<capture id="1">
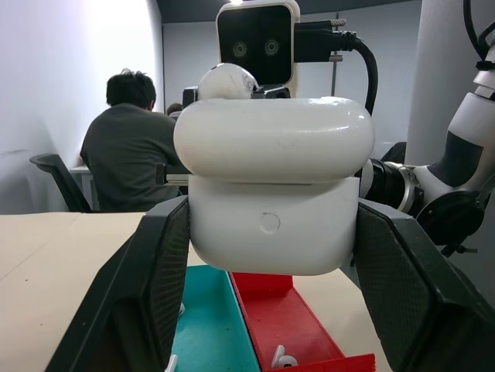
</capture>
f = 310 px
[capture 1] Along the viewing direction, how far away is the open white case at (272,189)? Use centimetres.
approx. 8.8 centimeters
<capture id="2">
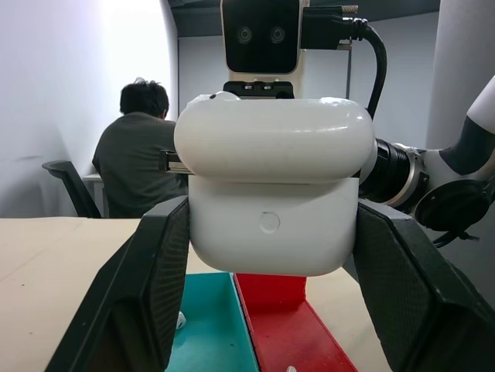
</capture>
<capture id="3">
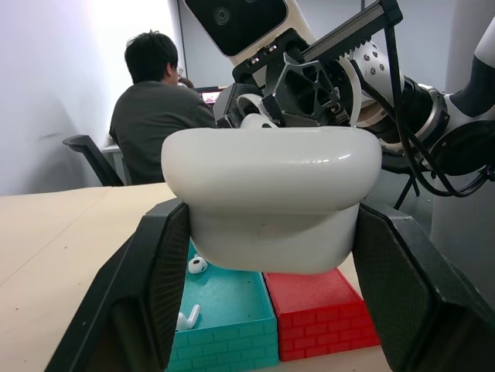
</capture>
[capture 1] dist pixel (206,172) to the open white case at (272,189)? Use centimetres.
approx. 2.0 centimeters
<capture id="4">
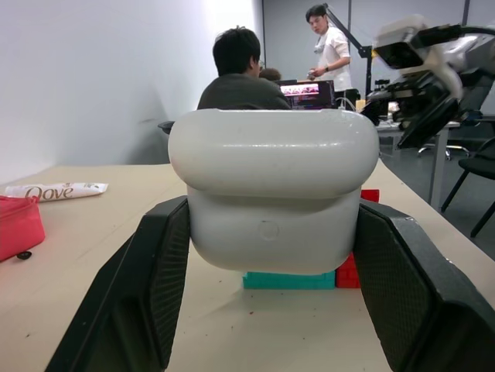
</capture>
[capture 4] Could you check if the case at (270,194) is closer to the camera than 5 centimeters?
no
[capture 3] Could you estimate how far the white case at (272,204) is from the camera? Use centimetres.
approx. 7.9 centimeters
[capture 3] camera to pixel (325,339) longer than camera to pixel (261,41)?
yes
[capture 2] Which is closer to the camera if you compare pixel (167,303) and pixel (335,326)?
pixel (167,303)
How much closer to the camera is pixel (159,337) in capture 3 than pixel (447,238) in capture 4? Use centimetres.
26.6 centimeters
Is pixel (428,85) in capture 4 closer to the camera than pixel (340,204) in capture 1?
no
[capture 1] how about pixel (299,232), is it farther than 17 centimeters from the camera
no
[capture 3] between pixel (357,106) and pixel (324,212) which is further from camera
pixel (357,106)
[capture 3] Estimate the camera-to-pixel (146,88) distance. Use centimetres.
approx. 103.7 centimeters
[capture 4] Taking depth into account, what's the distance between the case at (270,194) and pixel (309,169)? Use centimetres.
approx. 1.2 centimeters
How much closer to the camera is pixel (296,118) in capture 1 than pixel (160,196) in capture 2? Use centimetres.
96.9 centimeters
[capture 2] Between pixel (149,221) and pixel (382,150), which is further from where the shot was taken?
pixel (382,150)
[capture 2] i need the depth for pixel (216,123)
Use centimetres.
approx. 8.1 centimeters
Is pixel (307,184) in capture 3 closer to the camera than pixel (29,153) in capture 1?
yes
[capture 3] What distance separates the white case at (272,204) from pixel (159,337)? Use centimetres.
approx. 4.1 centimeters
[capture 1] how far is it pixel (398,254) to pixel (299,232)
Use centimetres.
approx. 2.7 centimeters
